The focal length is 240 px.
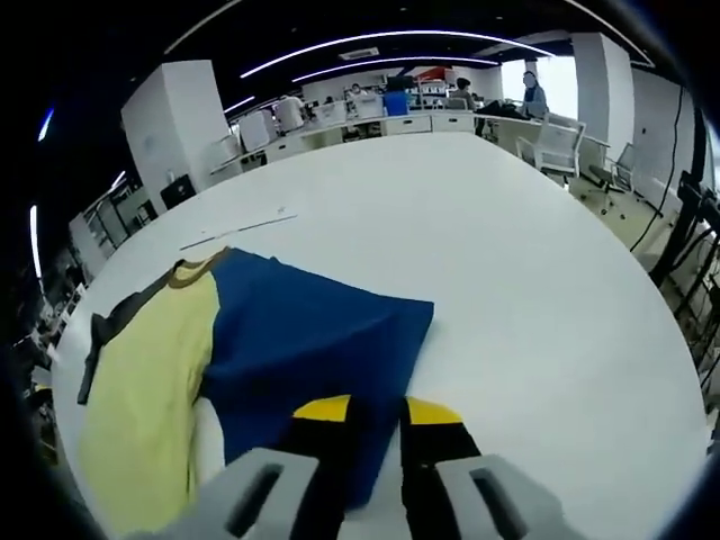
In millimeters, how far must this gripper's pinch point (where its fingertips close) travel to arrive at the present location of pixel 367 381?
17

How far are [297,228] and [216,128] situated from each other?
10.630 feet

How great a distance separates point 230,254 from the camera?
10.67 inches

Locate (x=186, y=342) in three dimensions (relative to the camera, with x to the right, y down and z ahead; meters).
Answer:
(-0.181, 0.052, 0.172)

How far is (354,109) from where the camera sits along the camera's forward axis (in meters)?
1.706

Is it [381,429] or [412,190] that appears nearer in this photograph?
[381,429]

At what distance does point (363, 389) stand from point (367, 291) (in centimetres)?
8.2

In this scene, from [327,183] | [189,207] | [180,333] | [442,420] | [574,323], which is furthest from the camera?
[189,207]

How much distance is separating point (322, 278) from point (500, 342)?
150 mm

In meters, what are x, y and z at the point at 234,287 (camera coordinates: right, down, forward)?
(-0.146, -0.001, 0.218)

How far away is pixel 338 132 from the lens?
3.667 metres

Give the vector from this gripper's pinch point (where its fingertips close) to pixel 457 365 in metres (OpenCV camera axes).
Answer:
(0.039, -0.009, 0.004)

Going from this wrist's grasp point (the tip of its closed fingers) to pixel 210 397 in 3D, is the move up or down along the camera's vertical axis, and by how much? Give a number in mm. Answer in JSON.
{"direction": "down", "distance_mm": 25}

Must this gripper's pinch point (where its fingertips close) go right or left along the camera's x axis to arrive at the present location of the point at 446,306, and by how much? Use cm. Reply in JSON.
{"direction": "right", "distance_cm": 4.1}

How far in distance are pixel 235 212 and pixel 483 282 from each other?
19.01 inches

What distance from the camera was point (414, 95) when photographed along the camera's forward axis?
4.199m

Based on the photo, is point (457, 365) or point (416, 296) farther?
point (416, 296)

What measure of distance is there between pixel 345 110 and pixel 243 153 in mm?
1141

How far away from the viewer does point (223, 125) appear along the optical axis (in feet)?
6.930

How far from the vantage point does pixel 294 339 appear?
15.6cm

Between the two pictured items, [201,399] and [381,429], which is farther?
[201,399]

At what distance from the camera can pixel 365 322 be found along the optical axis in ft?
0.491

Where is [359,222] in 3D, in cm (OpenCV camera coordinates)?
(-1.7, -7.9, 27.5)

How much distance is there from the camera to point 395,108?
1.685 m

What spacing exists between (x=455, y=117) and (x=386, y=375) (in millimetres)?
2225

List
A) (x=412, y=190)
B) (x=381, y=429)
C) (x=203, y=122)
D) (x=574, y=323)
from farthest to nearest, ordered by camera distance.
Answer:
(x=203, y=122) > (x=412, y=190) > (x=574, y=323) > (x=381, y=429)

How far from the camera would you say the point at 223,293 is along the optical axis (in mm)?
215
